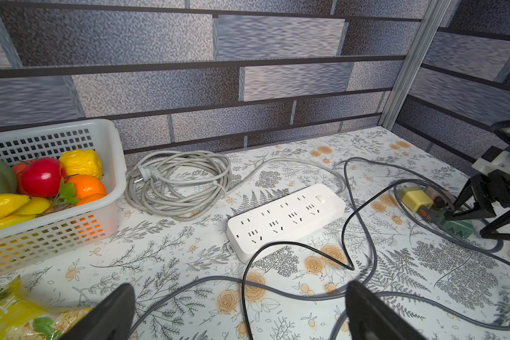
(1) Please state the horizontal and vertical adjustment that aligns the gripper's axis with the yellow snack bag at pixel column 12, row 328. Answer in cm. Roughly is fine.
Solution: left: 24 centimetres / down: 15 centimetres
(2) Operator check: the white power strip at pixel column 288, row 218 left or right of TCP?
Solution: right
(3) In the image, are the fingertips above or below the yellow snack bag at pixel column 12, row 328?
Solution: above
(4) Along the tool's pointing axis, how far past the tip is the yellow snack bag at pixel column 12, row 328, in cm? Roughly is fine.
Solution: 7 centimetres
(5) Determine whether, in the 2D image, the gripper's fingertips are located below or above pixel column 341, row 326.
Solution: above
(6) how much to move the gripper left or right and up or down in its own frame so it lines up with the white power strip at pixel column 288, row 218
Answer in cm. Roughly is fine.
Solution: right: 9 centimetres / down: 16 centimetres
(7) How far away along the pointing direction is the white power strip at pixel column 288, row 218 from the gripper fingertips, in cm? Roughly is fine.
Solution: 24 centimetres
